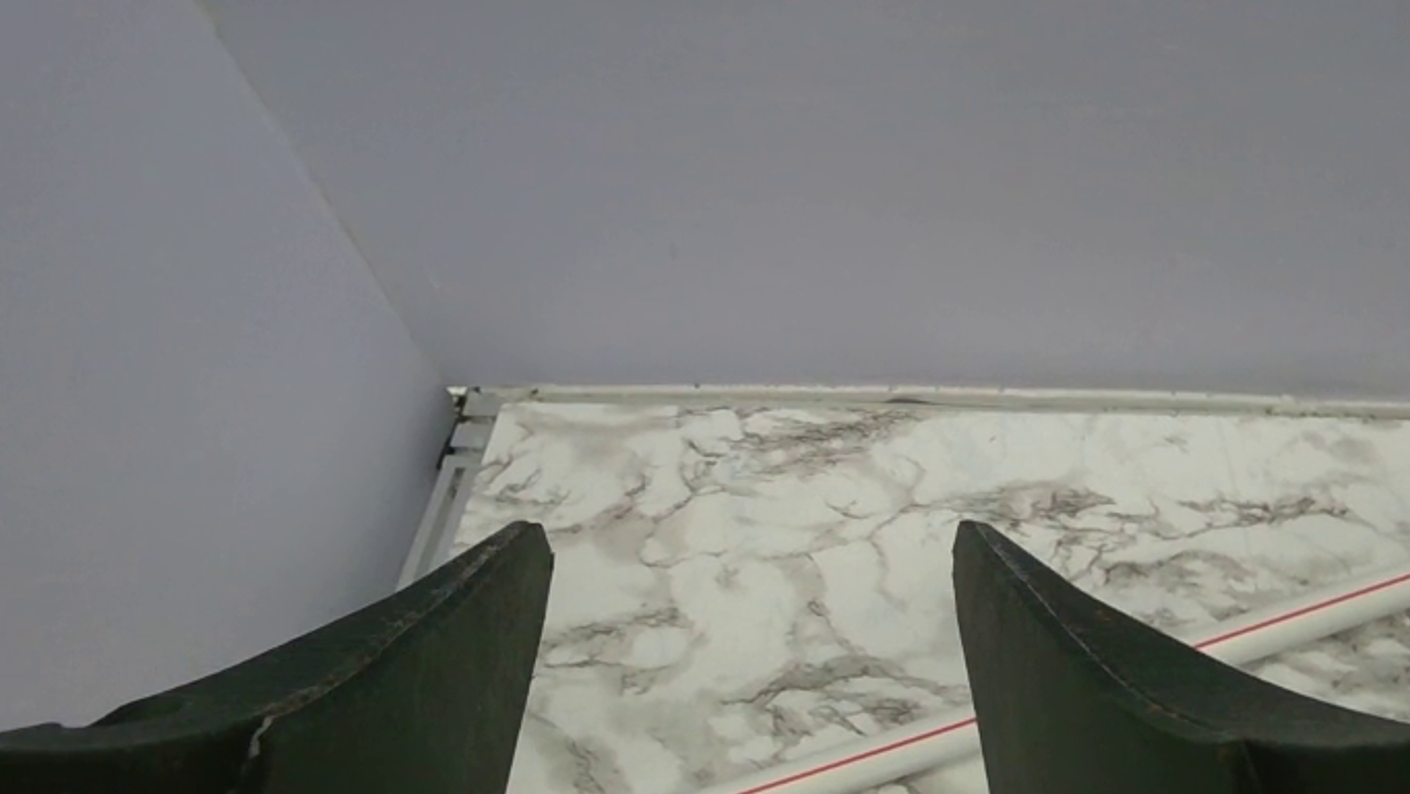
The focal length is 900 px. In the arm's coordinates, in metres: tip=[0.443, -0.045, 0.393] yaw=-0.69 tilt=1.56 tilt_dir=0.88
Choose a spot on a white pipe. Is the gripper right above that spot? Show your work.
White pipe: at (933, 743)
Where the gripper would land: below the picture
Error right in the picture ≈ 0.057 m
Error up in the picture ≈ 0.094 m
Picture right, in the arm's axes = (cos(yaw), sin(yaw)) = (cos(-0.69), sin(-0.69)) = (0.771, -0.637)
Picture up, in the arm's axes = (-sin(yaw), cos(yaw)) = (0.637, 0.771)
Move = error right × picture right + error up × picture up = 0.057 × (0.771, -0.637) + 0.094 × (0.637, 0.771) = (0.104, 0.036) m
Target = tip + move = (0.443, -0.045) + (0.104, 0.036) = (0.547, -0.009) m
Distance to move = √(0.104² + 0.036²) = 0.110 m
Lined up (within 0.02 m)? 0.110 ≥ 0.02, so no
